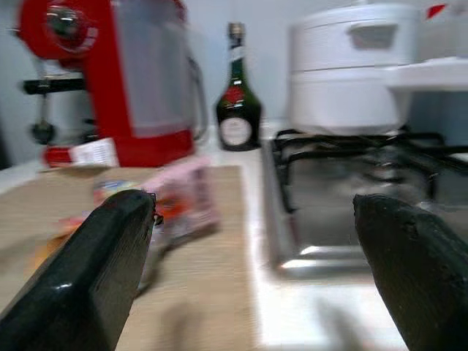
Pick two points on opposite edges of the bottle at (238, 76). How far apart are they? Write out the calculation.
True size ≈ 22.9 cm
Edge pixels: (238, 23), (238, 151)
Size in pixels = 151 - 23 = 128 px
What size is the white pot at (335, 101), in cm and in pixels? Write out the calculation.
True size ≈ 16.9 cm
Edge pixels: (289, 103), (410, 99)
Size in pixels = sqrt((410 - 289)^2 + (103 - 99)^2) = 121 px
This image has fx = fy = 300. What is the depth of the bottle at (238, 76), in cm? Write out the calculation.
Depth = focal length * true size / size in pixels = 300 * 22.9 / 128 = 53.7 cm
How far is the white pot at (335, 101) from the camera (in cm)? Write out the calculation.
Depth = focal length * true size / size in pixels = 300 * 16.9 / 121 = 41.9 cm
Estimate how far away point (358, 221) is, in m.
0.10
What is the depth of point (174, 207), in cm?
21.5
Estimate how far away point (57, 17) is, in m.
0.41
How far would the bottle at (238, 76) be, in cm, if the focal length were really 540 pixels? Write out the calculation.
Depth = focal length * true size / size in pixels = 540 * 22.9 / 128 = 96.6 cm
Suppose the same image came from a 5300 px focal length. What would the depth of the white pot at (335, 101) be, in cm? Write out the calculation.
Depth = focal length * true size / size in pixels = 5300 * 16.9 / 121 = 740.2 cm
